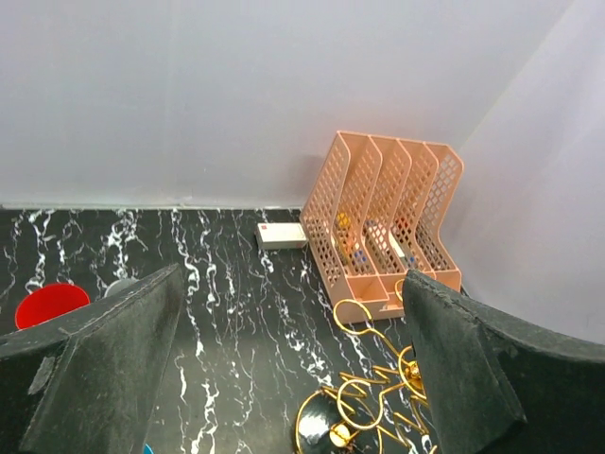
the surface at (514,268) distance from lens - 36 inches
the surface at (406,430) distance to camera - 27 inches
the surface at (293,173) camera distance - 38 inches
farther one between the surface at (434,299) and the surface at (202,111) - the surface at (202,111)
the surface at (391,68) depth (from camera) - 32 inches
the surface at (572,187) depth from viewpoint - 31 inches
Distance (the surface at (572,187), the surface at (406,430)) - 24 inches
dist the surface at (514,268) to the surface at (202,111) - 32 inches
